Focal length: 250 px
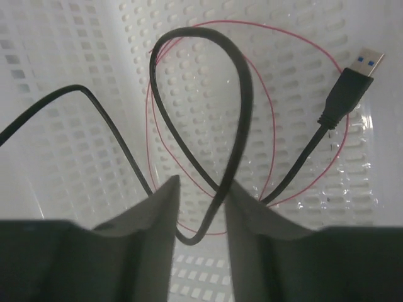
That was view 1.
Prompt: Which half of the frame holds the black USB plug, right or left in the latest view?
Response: right

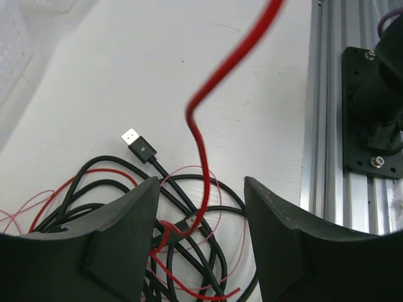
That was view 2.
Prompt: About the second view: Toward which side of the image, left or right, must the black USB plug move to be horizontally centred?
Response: right

